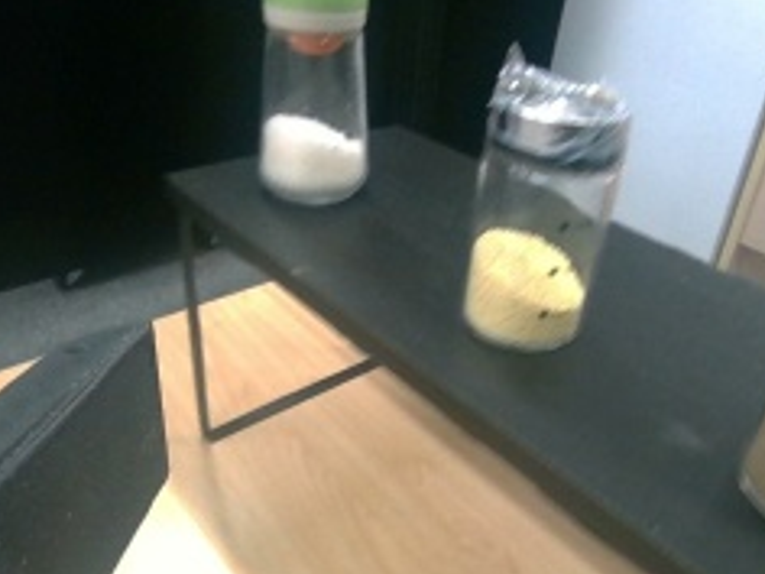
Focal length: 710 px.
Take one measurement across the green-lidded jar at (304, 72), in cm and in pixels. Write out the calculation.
Physical size: about 5.6 cm
Endpoints: (264, 72), (361, 72)
Size in pixels = 361 - 264 = 97 px
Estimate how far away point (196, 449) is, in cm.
59.1
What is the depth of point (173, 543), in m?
0.51
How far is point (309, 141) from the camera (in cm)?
41.0
